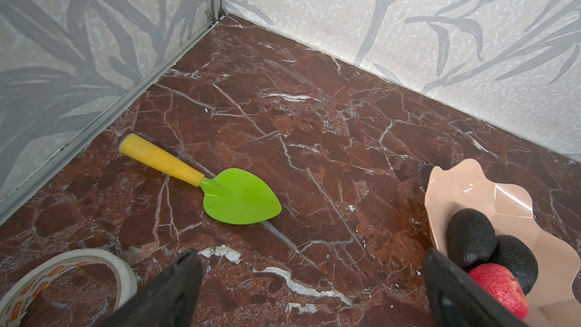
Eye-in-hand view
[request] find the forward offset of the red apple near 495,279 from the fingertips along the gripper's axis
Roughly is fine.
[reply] 11 cm
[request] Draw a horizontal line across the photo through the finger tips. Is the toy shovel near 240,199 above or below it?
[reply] above
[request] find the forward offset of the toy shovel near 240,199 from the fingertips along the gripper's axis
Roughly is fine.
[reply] 17 cm
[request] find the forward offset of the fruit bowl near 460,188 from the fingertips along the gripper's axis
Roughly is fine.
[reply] 25 cm
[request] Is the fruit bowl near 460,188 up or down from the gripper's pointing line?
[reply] down
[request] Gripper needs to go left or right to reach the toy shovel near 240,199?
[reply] left
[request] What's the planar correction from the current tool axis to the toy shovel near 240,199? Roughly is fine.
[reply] left by 9 cm, then down by 12 cm
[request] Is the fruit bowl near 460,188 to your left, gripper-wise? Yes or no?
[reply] no
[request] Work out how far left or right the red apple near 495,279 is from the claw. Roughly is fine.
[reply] right by 23 cm
